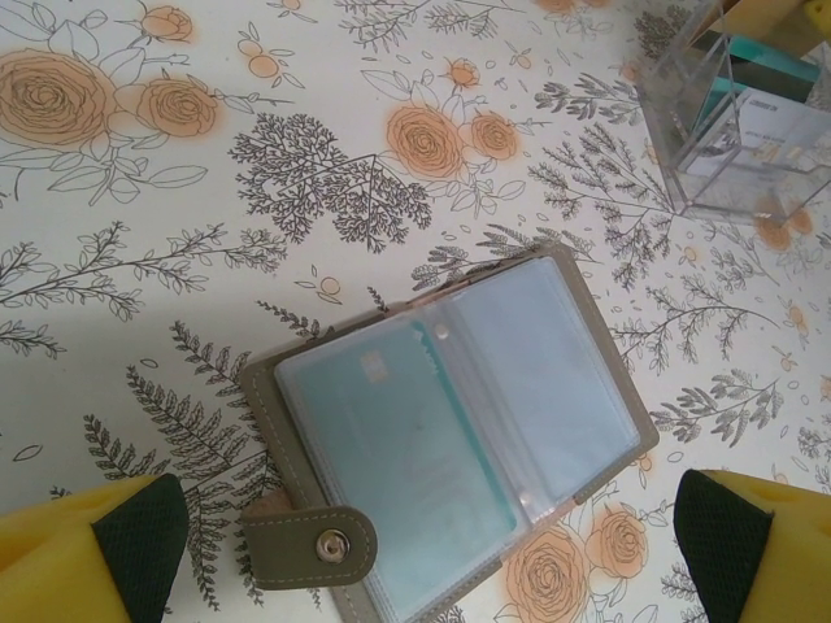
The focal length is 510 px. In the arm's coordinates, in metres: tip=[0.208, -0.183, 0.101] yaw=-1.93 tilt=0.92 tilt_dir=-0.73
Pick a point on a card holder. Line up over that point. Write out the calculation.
Card holder: pixel (460, 418)
Going straight down, the gripper lands at: (337, 504)
Gap right in the image ≈ 0.049 m
Gap up in the image ≈ 0.030 m
Image right, in the arm's axes = (cos(yaw), sin(yaw)) = (cos(-1.93), sin(-1.93)) = (-0.352, -0.936)
Image up, in the arm's axes = (-sin(yaw), cos(yaw)) = (0.936, -0.352)
Move = gap right * image right + gap up * image up = 0.049 * (-0.352, -0.936) + 0.030 * (0.936, -0.352) = (0.011, -0.056) m
Goal = tip + move = (0.208, -0.183) + (0.011, -0.056) = (0.219, -0.239) m
Distance to move = sqrt(0.011^2 + (-0.056)^2) = 0.057 m
Lined up to begin with (within 0.02 m)? 0.057 >= 0.02, so no
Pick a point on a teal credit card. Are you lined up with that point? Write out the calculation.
Teal credit card: pixel (396, 451)
Going straight down, the gripper lands at: (337, 504)
Gap right in the image ≈ 0.024 m
Gap up in the image ≈ 0.018 m
Image right, in the arm's axes = (cos(yaw), sin(yaw)) = (cos(-1.93), sin(-1.93)) = (-0.352, -0.936)
Image up, in the arm's axes = (-sin(yaw), cos(yaw)) = (0.936, -0.352)
Move = gap right * image right + gap up * image up = 0.024 * (-0.352, -0.936) + 0.018 * (0.936, -0.352) = (0.008, -0.029) m
Goal = tip + move = (0.208, -0.183) + (0.008, -0.029) = (0.216, -0.212) m
Distance to move = sqrt(0.008^2 + (-0.029)^2) = 0.030 m
Lined up (within 0.02 m)? 0.030 >= 0.02, so no
